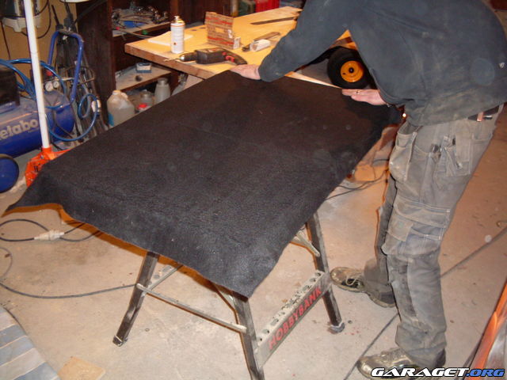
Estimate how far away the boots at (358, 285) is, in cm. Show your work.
Opposite edges: (330, 272), (395, 302)
Physical span ~ 30.3 cm
Span in pixels = sqrt((395 - 330)**2 + (302 - 272)**2) = 72 px
Focal length ~ 560 px
Depth = focal length * physical span / span in pixels = 560 * 30.3 / 72 = 235.7 cm
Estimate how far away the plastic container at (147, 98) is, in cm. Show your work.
Opposite edges: (145, 89), (146, 106)
Physical span ~ 12.2 cm
Span in pixels = sqrt((146 - 145)**2 + (106 - 89)**2) = 17 px
Depth = focal length * physical span / span in pixels = 560 * 12.2 / 17 = 401.9 cm
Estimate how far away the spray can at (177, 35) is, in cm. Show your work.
Opposite edges: (178, 15), (176, 54)
Physical span ~ 18.4 cm
Span in pixels = sqrt((178 - 176)**2 + (54 - 15)**2) = 39 px
Depth = focal length * physical span / span in pixels = 560 * 18.4 / 39 = 264.2 cm
